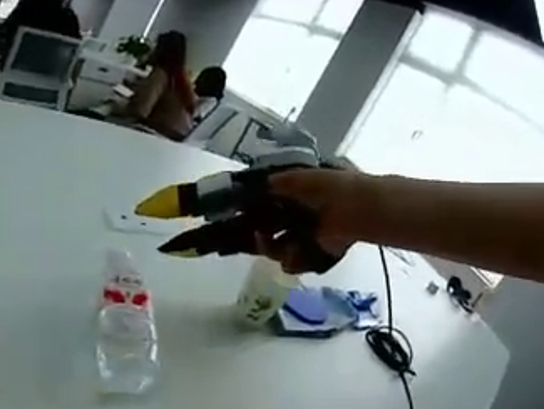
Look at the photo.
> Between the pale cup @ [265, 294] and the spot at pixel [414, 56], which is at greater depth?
the spot at pixel [414, 56]
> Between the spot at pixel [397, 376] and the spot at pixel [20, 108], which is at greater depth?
the spot at pixel [20, 108]
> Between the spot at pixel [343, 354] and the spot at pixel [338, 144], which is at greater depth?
the spot at pixel [338, 144]
